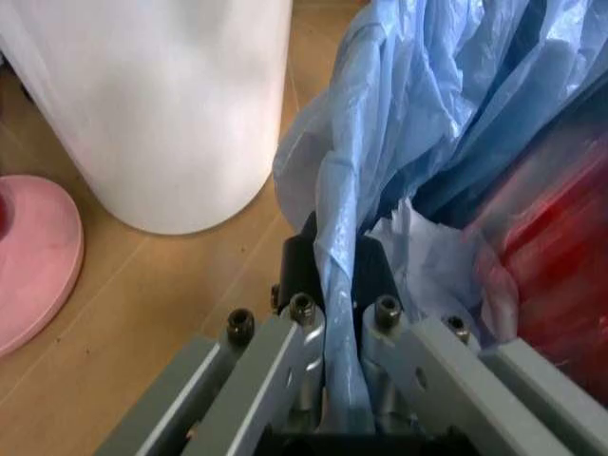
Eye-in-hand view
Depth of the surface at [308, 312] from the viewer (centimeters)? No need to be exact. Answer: Approx. 9 cm.
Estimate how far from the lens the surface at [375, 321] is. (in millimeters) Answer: Approx. 95 mm.
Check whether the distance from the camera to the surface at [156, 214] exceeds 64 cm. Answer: No.
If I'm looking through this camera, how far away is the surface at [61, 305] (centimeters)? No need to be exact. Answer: Approx. 41 cm.
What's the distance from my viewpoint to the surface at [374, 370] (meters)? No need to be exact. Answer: Approx. 0.10 m.
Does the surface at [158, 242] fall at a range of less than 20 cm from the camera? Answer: No.
